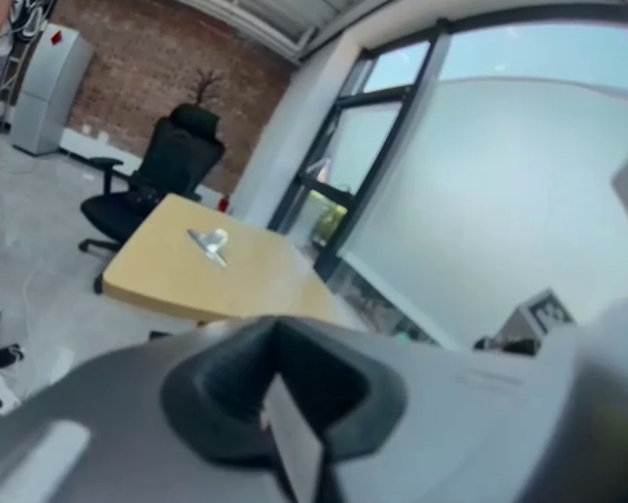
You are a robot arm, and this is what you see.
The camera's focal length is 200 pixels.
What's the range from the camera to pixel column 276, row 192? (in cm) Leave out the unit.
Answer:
190
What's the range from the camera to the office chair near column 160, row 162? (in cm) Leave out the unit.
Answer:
99
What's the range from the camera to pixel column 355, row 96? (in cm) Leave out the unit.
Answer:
146
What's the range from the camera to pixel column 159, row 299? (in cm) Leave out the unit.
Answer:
29
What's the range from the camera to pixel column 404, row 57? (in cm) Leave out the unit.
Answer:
128
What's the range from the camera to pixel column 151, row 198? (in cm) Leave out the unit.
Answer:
90
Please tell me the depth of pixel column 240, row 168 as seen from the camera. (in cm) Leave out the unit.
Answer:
265
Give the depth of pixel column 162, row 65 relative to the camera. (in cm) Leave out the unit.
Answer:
142
